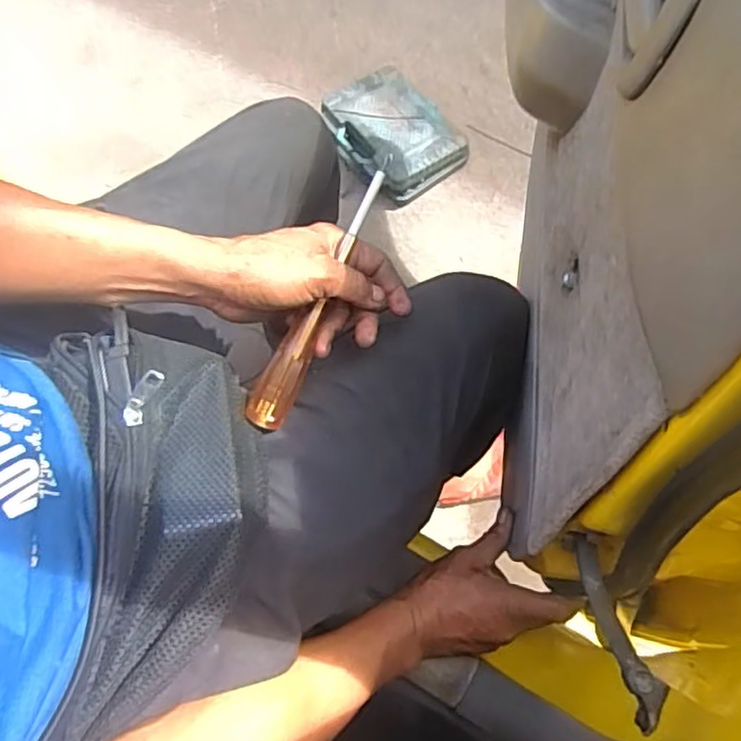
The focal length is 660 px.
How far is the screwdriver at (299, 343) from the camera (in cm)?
47.1
